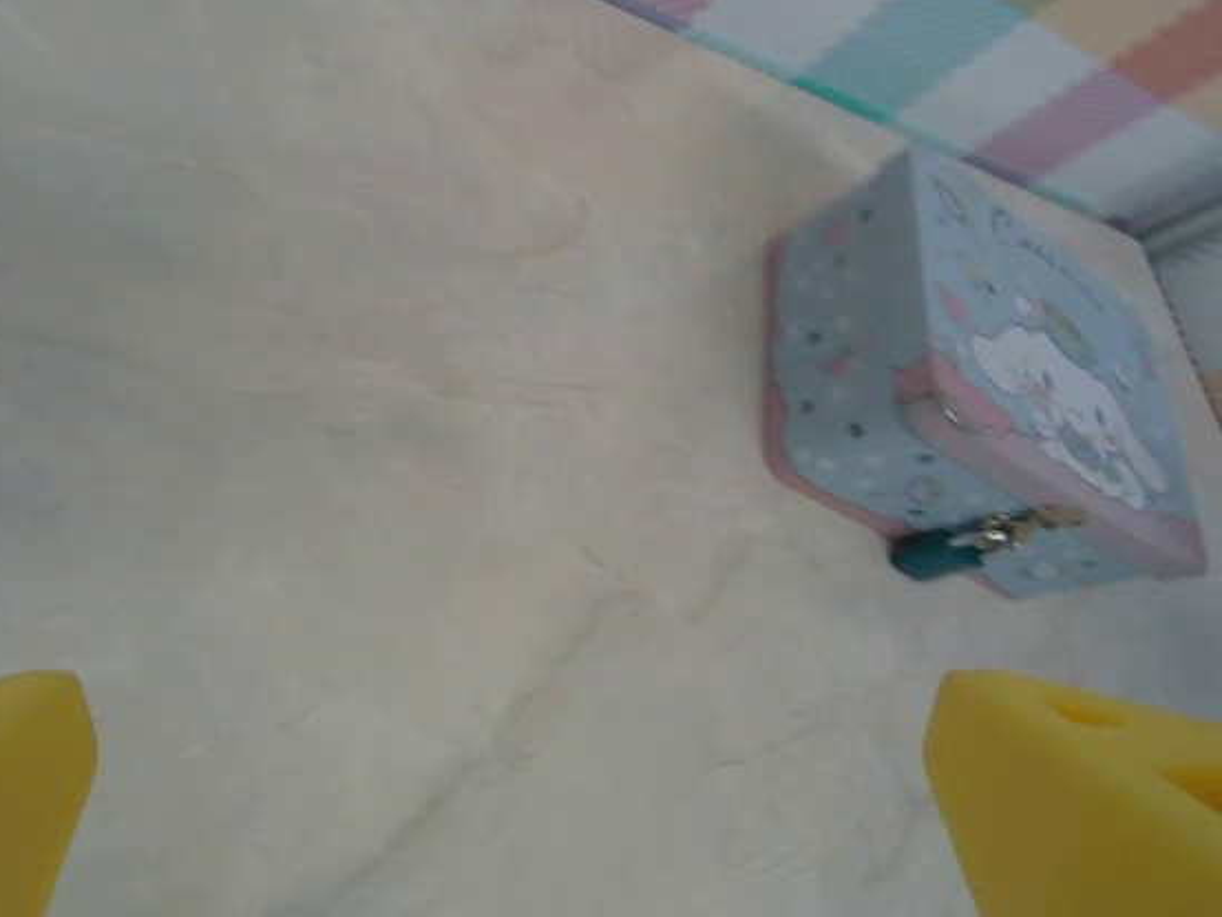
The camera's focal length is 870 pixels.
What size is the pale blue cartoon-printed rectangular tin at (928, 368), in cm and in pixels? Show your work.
Physical size ≈ 20.6 cm
Edge pixels: (772, 246), (1189, 573)
Size in the image = √((1189 − 772)² + (573 − 246)²) = 530 px
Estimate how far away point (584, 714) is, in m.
0.25
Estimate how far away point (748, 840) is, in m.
0.27
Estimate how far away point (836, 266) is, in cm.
34.2
